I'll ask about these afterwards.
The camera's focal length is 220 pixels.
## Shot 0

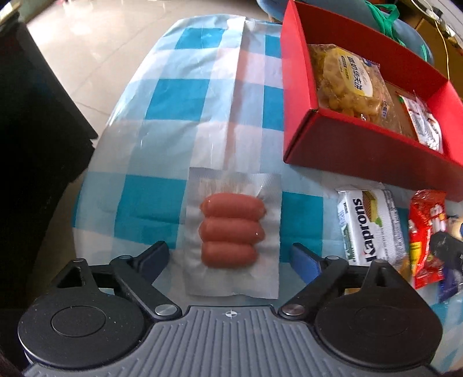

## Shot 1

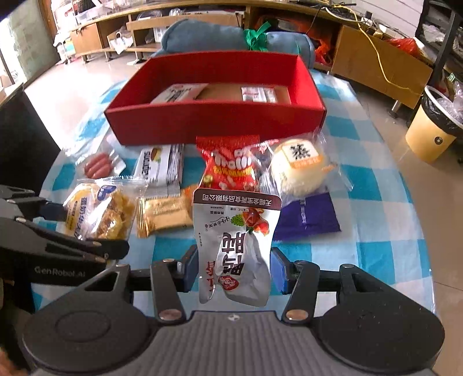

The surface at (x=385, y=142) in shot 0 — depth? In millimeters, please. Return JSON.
{"answer_mm": 114}

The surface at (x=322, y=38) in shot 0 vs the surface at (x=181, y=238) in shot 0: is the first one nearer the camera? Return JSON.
{"answer": false}

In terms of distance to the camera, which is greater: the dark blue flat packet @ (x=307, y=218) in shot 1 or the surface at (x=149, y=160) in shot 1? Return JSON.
{"answer": "surface at (x=149, y=160) in shot 1"}

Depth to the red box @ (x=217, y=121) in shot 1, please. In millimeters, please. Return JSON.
{"answer_mm": 241}

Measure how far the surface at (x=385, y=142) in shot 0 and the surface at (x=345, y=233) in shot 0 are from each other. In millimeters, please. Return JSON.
{"answer_mm": 74}

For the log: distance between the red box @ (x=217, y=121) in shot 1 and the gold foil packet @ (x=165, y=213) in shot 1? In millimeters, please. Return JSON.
{"answer_mm": 120}

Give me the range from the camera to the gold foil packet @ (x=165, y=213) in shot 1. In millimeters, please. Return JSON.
{"answer_mm": 220}

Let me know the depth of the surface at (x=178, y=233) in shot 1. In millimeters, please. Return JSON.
{"answer_mm": 220}

